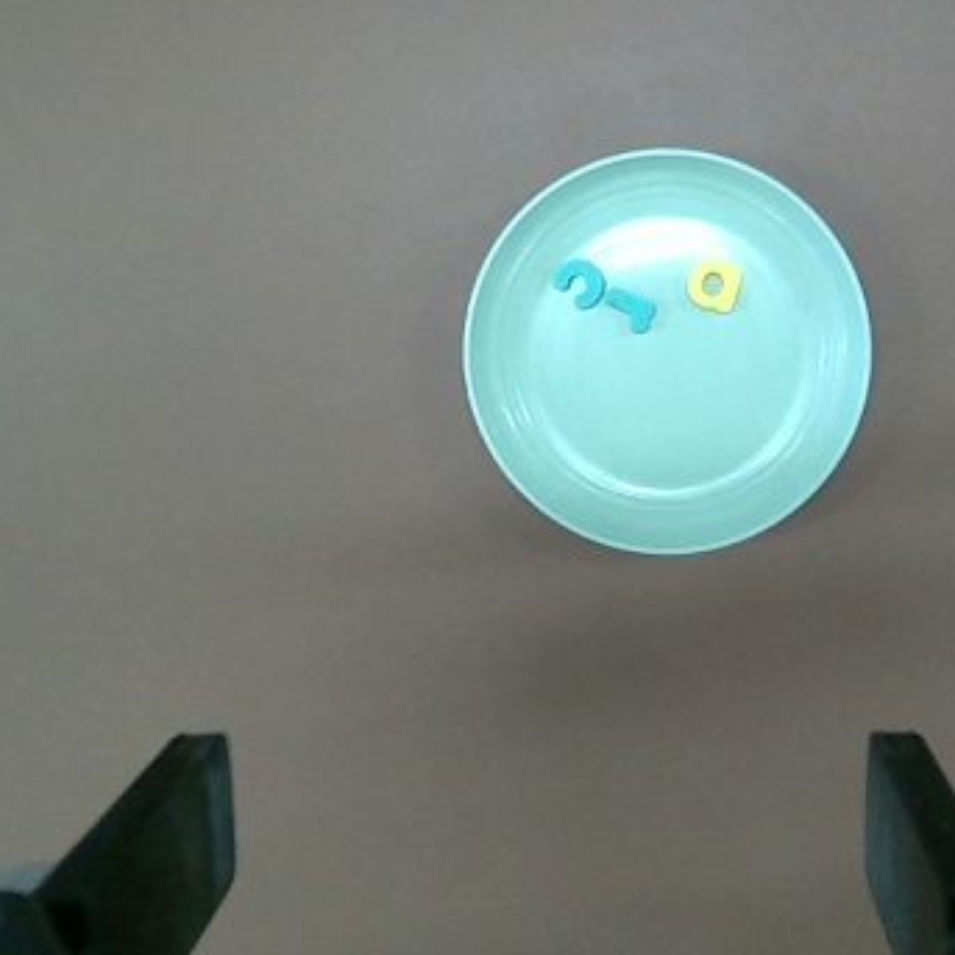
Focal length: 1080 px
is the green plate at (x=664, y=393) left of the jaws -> No.
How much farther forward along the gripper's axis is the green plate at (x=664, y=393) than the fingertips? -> The forward distance from the fingertips along the approach axis to the green plate at (x=664, y=393) is 14.9 in.
